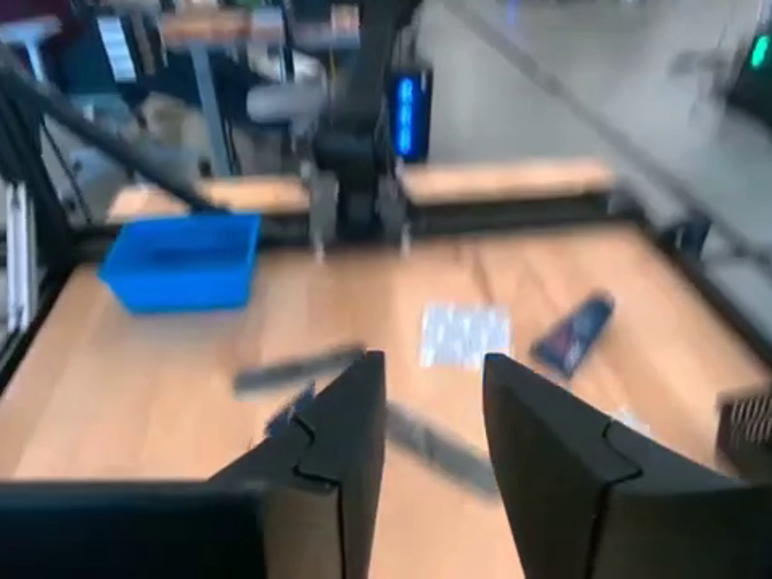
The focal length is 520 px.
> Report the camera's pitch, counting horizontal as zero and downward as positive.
39 degrees
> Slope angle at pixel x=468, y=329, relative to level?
0 degrees
